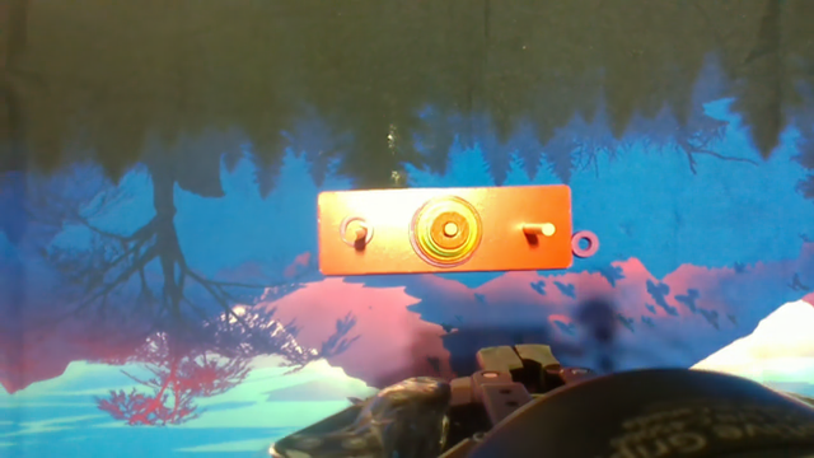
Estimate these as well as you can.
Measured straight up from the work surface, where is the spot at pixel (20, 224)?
Approximately 0.0 centimetres
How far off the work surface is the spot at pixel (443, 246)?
Approximately 5.3 centimetres
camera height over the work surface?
Approximately 41.5 centimetres
